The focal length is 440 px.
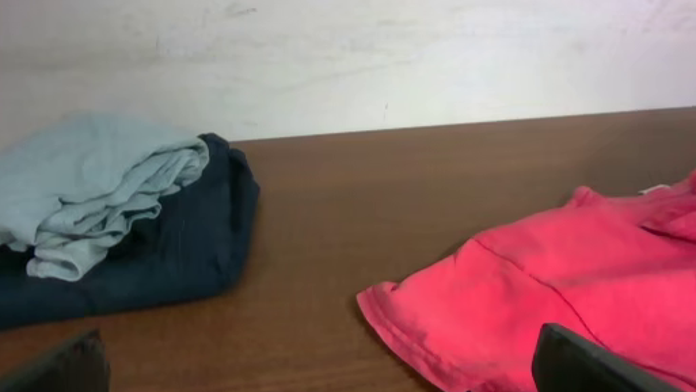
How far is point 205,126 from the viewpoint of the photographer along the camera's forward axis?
0.595m

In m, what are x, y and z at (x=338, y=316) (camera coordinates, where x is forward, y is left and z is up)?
(0.328, 0.007, -0.090)

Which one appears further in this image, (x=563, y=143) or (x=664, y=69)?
(x=664, y=69)

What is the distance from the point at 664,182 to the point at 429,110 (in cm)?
28.6

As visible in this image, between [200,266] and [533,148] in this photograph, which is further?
[533,148]

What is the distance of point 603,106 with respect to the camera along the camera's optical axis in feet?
2.164

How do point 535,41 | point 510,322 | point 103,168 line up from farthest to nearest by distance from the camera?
point 535,41
point 103,168
point 510,322

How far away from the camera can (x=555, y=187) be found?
1.582 ft

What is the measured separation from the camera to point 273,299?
1.135 feet

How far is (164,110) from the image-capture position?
574mm

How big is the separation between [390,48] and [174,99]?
291 mm

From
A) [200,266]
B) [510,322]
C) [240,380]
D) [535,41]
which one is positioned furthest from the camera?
[535,41]

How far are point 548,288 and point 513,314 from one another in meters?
0.034

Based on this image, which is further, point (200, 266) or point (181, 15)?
point (181, 15)

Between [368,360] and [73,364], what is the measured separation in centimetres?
23.7

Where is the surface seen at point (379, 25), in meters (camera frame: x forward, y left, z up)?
(0.558, -0.039, 0.216)

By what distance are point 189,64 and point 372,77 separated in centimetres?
23.9

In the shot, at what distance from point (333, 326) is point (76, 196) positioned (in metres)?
0.216

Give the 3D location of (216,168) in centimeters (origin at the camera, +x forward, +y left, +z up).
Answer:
(44.7, 13.6, 2.8)

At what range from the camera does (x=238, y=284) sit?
360 mm

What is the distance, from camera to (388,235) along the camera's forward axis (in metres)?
0.416

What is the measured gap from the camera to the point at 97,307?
316 millimetres

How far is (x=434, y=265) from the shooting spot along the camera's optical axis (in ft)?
1.143
